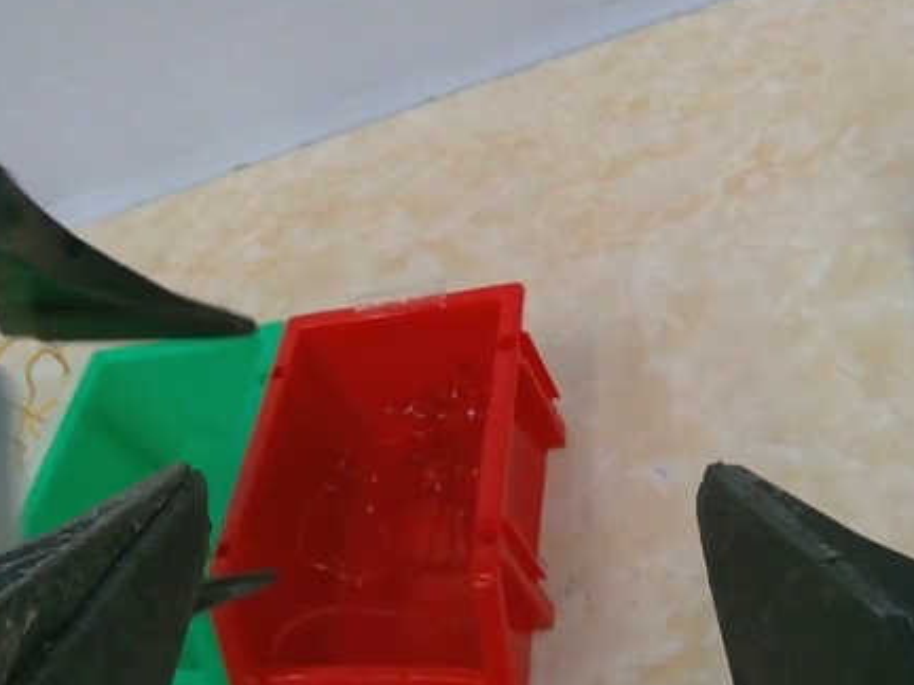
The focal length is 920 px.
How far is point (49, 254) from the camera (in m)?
0.231
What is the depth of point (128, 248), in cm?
69.2
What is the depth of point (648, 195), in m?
0.521
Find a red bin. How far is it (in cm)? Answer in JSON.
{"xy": [409, 421], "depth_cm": 46.1}
